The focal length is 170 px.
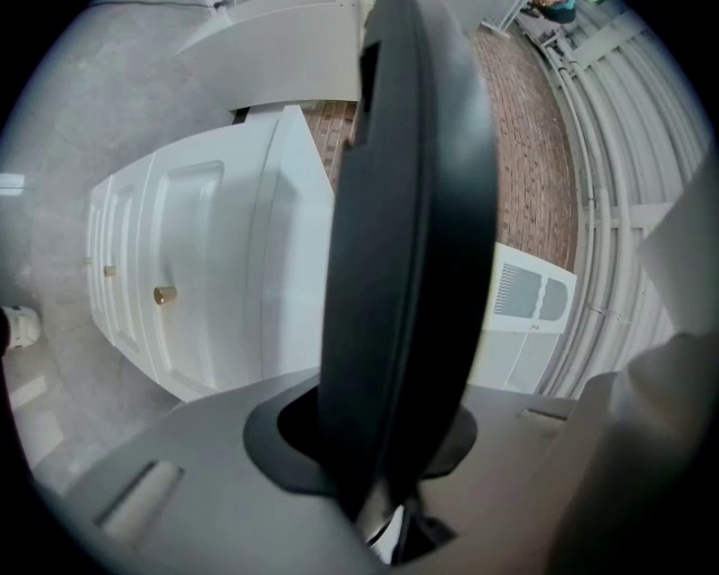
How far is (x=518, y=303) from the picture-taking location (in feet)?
1.66

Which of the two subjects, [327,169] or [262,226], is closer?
[262,226]

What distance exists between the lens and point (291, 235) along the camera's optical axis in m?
0.17

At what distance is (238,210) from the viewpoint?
123 mm

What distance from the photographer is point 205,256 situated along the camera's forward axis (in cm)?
12.8

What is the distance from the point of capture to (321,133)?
2.233 feet

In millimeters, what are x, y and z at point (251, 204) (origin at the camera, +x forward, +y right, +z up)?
(123, -94, 67)

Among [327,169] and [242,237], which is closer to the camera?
[242,237]

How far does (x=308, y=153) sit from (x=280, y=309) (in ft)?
0.58

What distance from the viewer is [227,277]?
0.13m

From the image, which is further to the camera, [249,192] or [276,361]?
[276,361]

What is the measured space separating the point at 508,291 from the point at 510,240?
540mm

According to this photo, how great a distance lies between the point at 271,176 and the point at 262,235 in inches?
2.01

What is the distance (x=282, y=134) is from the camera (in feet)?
0.37

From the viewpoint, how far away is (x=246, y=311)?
0.14 meters

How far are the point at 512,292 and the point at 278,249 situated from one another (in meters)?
0.73

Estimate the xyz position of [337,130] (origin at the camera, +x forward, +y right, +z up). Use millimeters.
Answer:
(682, -116, 774)
